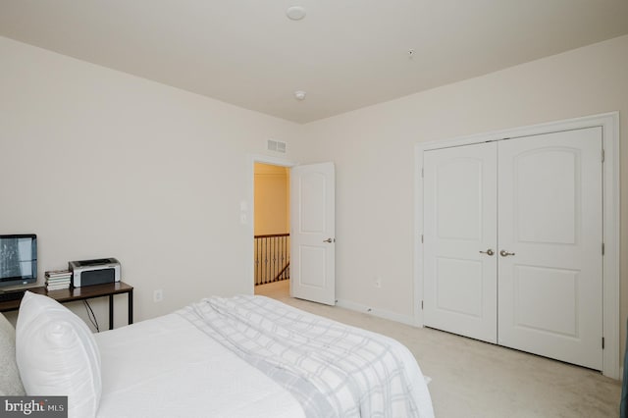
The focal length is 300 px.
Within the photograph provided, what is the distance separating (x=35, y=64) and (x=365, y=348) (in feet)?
11.5

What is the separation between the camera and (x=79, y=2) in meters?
2.09

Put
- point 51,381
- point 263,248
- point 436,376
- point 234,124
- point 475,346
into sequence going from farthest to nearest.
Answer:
point 263,248, point 234,124, point 475,346, point 436,376, point 51,381

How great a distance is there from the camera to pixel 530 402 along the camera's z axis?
7.09 ft

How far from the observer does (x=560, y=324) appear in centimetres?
278

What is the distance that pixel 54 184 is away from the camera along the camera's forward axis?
2.74m

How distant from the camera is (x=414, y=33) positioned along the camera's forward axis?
2447 mm

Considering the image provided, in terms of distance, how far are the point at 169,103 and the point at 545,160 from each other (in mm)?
3939

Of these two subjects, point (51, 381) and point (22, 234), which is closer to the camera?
point (51, 381)

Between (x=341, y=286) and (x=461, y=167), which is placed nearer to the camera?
(x=461, y=167)

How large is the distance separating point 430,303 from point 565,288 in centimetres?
129

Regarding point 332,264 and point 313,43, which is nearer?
point 313,43

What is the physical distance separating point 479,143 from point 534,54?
0.89 m

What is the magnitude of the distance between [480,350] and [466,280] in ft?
2.31

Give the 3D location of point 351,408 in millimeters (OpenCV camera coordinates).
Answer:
(158, 838, 1277)

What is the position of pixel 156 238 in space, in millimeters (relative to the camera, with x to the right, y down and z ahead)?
(-1734, 330, 3354)

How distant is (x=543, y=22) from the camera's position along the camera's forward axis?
231cm

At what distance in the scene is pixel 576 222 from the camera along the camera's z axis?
2.72 m

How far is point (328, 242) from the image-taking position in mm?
4488

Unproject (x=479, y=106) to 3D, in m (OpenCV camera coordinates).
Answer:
(1.76, -1.09, 3.24)

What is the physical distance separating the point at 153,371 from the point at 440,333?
9.98 feet

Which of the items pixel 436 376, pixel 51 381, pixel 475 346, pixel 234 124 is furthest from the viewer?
pixel 234 124

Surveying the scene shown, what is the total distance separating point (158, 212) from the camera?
337 cm
